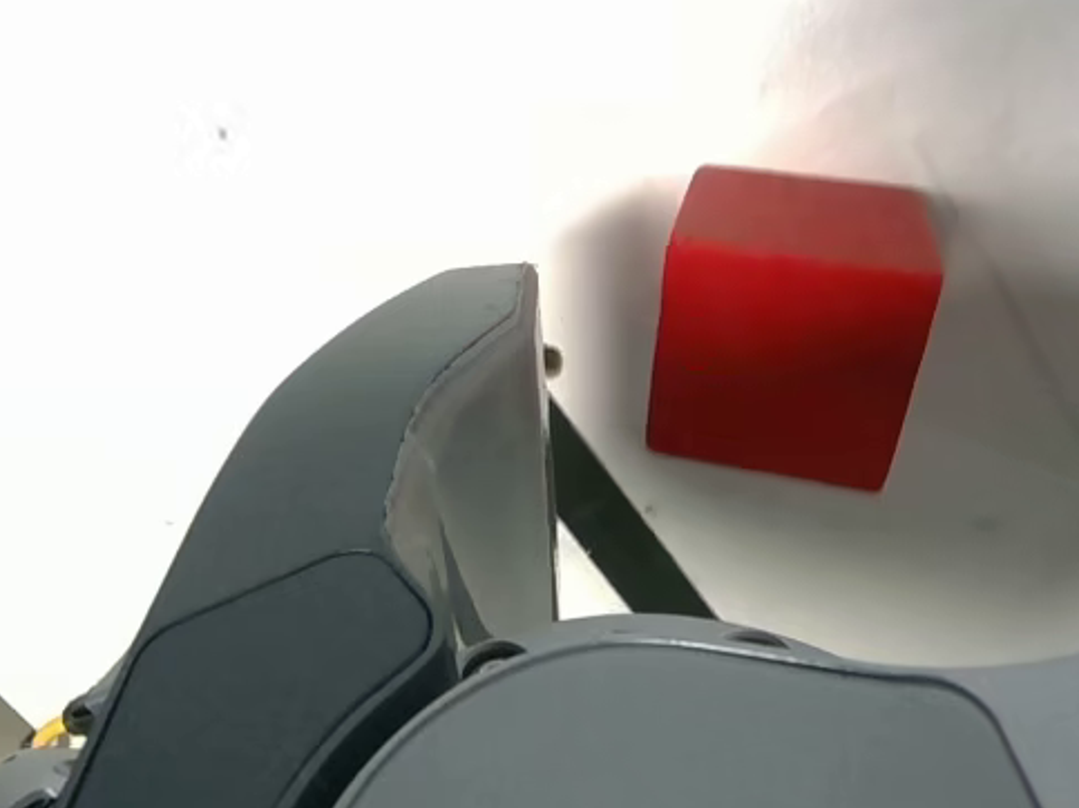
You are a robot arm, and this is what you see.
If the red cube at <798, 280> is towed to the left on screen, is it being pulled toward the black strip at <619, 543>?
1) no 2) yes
2
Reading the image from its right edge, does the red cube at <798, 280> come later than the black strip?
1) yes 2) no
2
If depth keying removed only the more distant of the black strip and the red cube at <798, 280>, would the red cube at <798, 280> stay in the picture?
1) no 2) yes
2
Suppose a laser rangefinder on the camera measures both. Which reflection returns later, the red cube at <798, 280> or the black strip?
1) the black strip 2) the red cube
1
